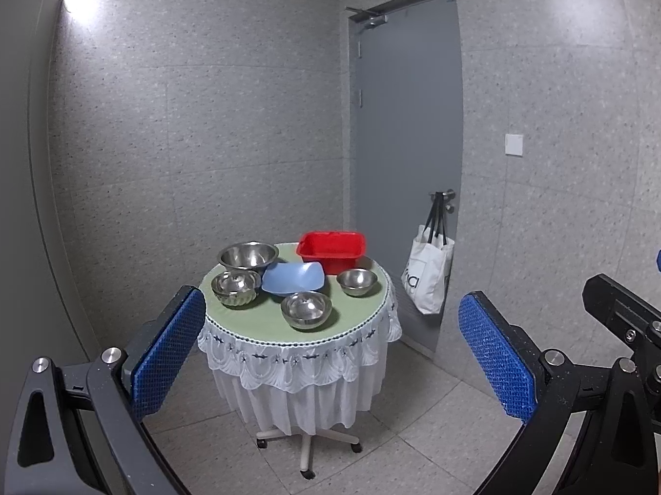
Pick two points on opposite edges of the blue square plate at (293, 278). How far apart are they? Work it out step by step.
Actual span ≈ 18.3 cm
Edges: (261, 279), (325, 279)
Span in pixels = 325 - 261 = 64 px
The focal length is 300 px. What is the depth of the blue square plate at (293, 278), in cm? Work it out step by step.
Depth = focal length × actual span / span in pixels = 300 × 18.3 / 64 = 85.8 cm
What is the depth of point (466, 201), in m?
1.324
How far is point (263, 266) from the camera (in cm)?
89.9
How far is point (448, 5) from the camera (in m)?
1.207
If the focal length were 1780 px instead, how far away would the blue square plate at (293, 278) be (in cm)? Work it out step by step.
Depth = focal length × actual span / span in pixels = 1780 × 18.3 / 64 = 509.0 cm
